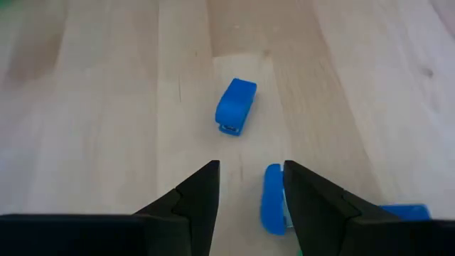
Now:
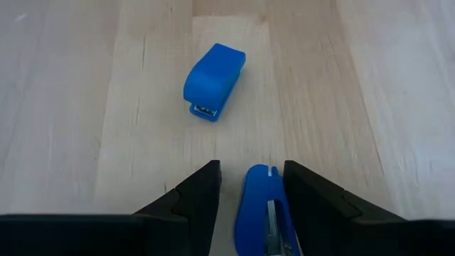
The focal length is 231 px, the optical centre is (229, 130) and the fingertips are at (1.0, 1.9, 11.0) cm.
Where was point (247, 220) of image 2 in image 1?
[268, 203]
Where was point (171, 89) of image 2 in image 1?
[204, 115]
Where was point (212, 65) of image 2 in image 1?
[233, 95]
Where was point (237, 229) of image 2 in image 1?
[262, 210]
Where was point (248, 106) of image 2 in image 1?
[262, 122]
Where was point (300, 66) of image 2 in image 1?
[299, 88]
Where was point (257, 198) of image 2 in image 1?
[273, 188]
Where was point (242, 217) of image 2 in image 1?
[264, 201]
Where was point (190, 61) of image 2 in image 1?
[215, 92]
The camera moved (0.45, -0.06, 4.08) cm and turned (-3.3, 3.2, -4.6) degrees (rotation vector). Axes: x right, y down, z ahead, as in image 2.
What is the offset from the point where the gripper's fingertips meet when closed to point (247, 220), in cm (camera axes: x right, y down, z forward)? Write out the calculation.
Match in image 1: (268, 203)
Lens distortion: small
With the camera's turn undone = (268, 203) rotated by (3.3, -3.2, 4.6) degrees = (249, 190)
Shift in y = 190 - 220 = -30 px
Pixels from centre = 190 - 130 = 60 px
Depth = (focal length · move down - pixels from centre · move ahead) / shift = (231 · (-0.06) - 60 · 4.08) / (-30) = (-13.86 - 244.8) / (-30) = -258.66 / (-30) = 8.6 cm
Right of the camera = (x - centre x) · depth / focal length = (247 - 229) · 8.6 / 231 = 0.7 cm
Down from the camera = (y - centre y) · depth / focal length = (220 - 130) · 8.6 / 231 = 3.4 cm
From the fingertips = (right, down, depth) - fingertips = (0.7, 3.4, 8.6) - (1.0, 1.9, 11.0) = (-0.3, 1.5, -2.4) cm
Between the fingers? maybe
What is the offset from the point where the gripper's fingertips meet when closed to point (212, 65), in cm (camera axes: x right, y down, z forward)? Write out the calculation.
Match in image 1: (233, 95)
Lens distortion: small
With the camera's turn undone = (233, 95) rotated by (3.3, -3.2, 4.6) degrees = (223, 81)
Shift in y = 81 - 65 = 16 px
Pixels from centre = 81 - 130 = -49 px
Depth = (focal length · move down - pixels from centre · move ahead) / shift = (231 · (-0.06) - (-49) · 4.08) / 16 = (-13.86 - (-199.92)) / 16 = 186.06 / 16 = 11.6 cm
Right of the camera = (x - centre x) · depth / focal length = (212 - 229) · 11.6 / 231 = -0.9 cm
Down from the camera = (y - centre y) · depth / focal length = (65 - 130) · 11.6 / 231 = -3.3 cm
From the fingertips = (right, down, depth) - fingertips = (-0.9, -3.3, 11.6) - (1.0, 1.9, 11.0) = (-1.9, -5.2, 0.6) cm
Between the fingers? no
